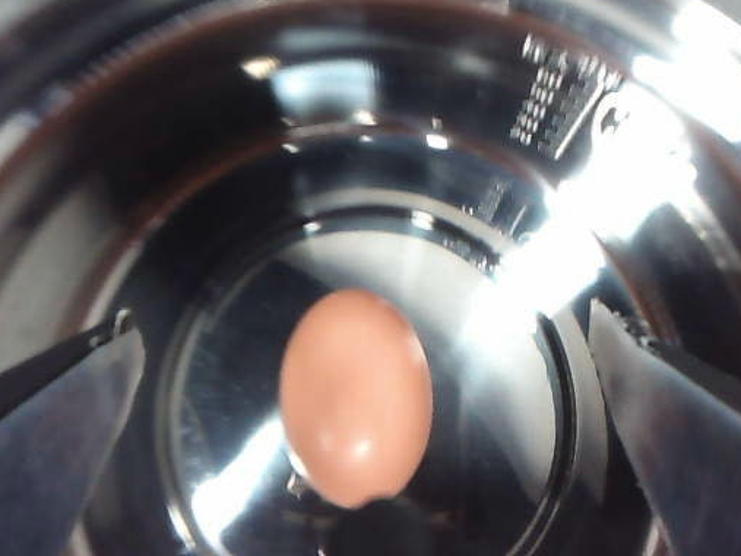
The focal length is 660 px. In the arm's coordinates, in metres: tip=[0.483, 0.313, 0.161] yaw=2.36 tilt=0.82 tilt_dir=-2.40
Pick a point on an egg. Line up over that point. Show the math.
Egg: pixel (357, 397)
Going straight down, the gripper lands at: (362, 371)
Offset right in the picture ≈ -0.001 m
Offset up in the picture ≈ -0.007 m
Picture right, in the arm's axes = (cos(yaw), sin(yaw)) = (cos(2.36), sin(2.36)) = (-0.710, 0.704)
Picture up, in the arm's axes = (-sin(yaw), cos(yaw)) = (-0.704, -0.710)
Move = offset right * picture right + offset up * picture up = -0.001 * (-0.710, 0.704) + (-0.007) * (-0.704, -0.710) = (0.006, 0.004) m
Goal = tip + move = (0.483, 0.313) + (0.006, 0.004) = (0.489, 0.317) m
Distance to move = sqrt(0.006^2 + 0.004^2) = 0.007 m
Lined up before the move (within 0.02 m)? 0.007 < 0.02, so yes
